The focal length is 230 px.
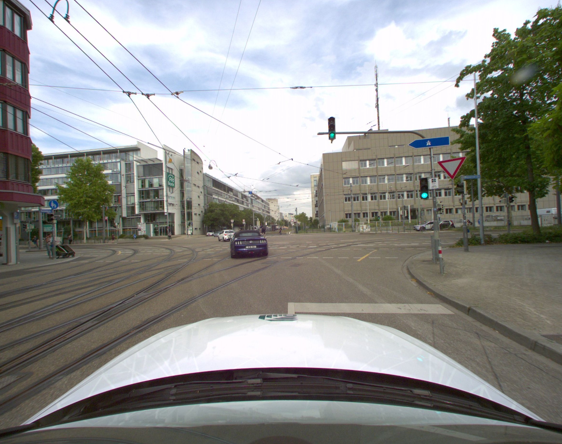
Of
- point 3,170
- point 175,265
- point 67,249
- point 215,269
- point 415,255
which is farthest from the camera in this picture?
point 67,249

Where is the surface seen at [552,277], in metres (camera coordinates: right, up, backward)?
(6.01, -1.22, -5.30)

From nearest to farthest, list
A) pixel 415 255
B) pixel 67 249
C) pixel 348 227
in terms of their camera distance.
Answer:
1. pixel 415 255
2. pixel 67 249
3. pixel 348 227

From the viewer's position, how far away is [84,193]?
123 ft

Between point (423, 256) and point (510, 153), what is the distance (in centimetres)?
1213

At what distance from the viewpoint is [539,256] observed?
7867 mm

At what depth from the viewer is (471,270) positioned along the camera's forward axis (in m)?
6.57

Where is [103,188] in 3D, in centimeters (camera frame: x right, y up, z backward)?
(-3202, 597, -4125)

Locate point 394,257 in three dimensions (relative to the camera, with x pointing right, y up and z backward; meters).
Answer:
(5.04, -1.54, -10.45)

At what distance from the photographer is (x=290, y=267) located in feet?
26.8

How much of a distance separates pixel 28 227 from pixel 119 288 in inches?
3750

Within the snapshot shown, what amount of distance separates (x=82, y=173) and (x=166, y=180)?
77.4 feet

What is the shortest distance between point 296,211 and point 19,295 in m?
58.0

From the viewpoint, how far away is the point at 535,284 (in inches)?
196

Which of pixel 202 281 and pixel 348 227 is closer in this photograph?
pixel 202 281

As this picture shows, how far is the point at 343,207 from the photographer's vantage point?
65.4 meters

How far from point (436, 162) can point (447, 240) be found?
11.1 metres

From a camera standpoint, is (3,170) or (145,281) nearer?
(145,281)

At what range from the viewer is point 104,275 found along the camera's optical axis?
8.12 m

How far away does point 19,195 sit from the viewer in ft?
39.8

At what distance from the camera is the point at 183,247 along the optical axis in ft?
66.2

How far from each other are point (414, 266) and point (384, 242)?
9507mm

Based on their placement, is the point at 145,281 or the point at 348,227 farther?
the point at 348,227
